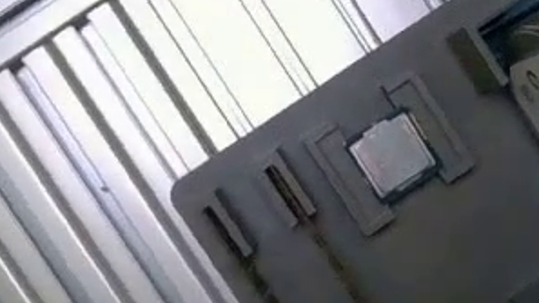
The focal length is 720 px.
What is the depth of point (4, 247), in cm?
37.2
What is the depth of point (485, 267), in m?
0.363
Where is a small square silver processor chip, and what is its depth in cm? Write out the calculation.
Location: (391, 153)
Endpoints: (375, 126), (411, 185)
Size in the image = √((411 - 375)² + (185 - 126)²) = 69 px
Real size ≈ 3.4 cm
Depth = focal length · real size / size in the image = 720 · 3.4 / 69 = 35.5 cm
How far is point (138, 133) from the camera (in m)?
0.367
